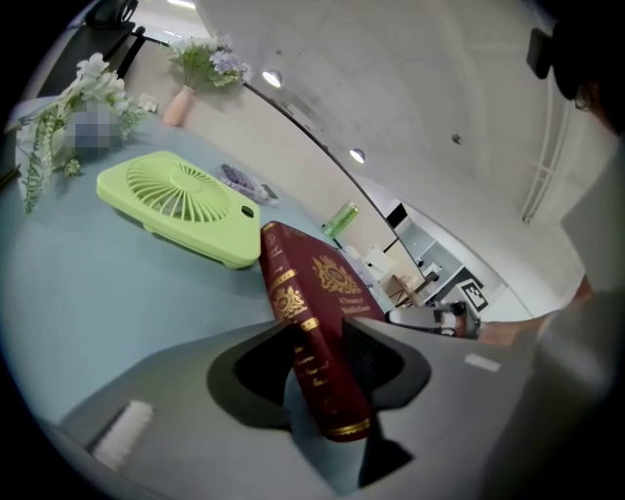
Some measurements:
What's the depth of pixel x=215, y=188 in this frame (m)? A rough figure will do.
around 0.15 m
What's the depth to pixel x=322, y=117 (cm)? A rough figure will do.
around 418 cm
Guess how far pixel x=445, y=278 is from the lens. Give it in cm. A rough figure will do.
around 358 cm
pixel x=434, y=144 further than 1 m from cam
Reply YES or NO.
YES
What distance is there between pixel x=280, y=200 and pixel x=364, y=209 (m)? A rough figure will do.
around 0.54 m
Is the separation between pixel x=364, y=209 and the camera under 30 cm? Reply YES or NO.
NO
